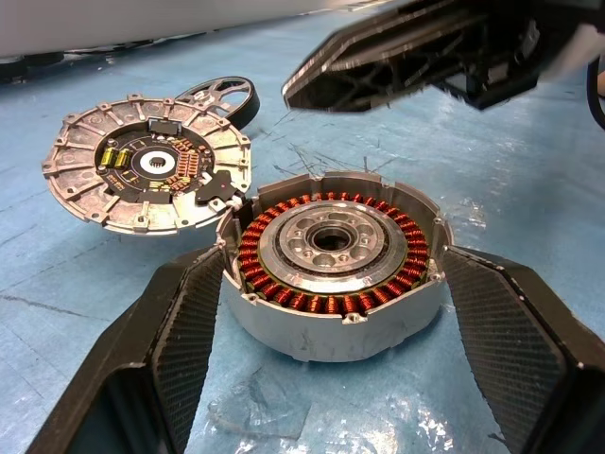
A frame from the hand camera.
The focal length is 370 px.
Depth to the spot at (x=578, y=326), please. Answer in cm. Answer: 6.4 cm.
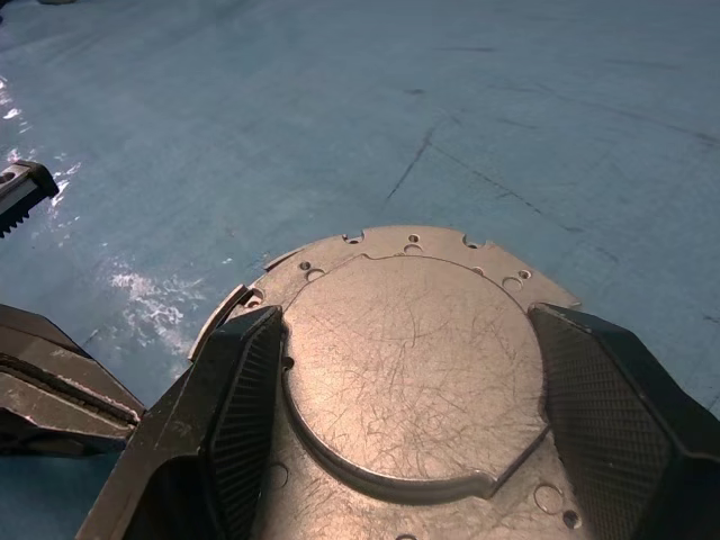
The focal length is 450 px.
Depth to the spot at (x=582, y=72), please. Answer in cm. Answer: 25.1 cm.
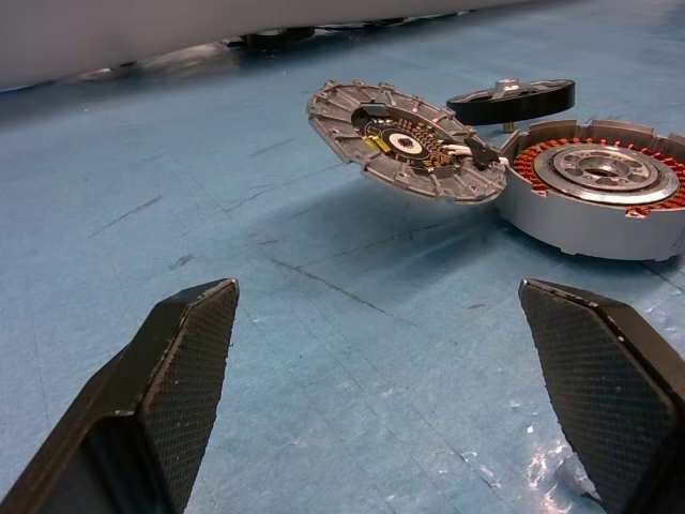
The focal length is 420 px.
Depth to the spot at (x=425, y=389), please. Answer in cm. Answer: 13.9 cm.
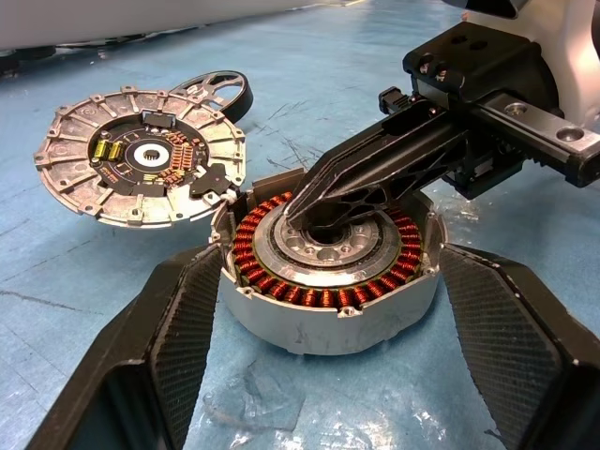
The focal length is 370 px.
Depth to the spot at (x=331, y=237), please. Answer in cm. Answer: 14.7 cm.
